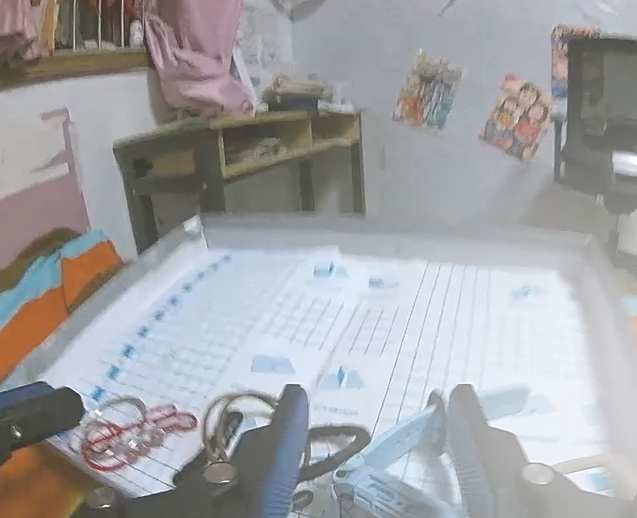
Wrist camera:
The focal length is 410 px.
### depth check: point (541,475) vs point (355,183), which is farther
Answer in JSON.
{"answer": "point (355,183)"}

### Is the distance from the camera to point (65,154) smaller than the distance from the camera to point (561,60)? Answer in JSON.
{"answer": true}

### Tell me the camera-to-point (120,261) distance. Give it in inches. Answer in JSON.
{"answer_in": 32.0}

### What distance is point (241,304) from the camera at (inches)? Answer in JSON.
{"answer_in": 11.5}

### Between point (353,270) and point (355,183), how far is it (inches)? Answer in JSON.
{"answer_in": 70.6}

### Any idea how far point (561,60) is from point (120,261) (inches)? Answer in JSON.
{"answer_in": 75.1}

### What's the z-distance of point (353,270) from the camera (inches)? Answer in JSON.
{"answer_in": 12.3}

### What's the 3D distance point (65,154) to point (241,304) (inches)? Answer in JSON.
{"answer_in": 38.5}

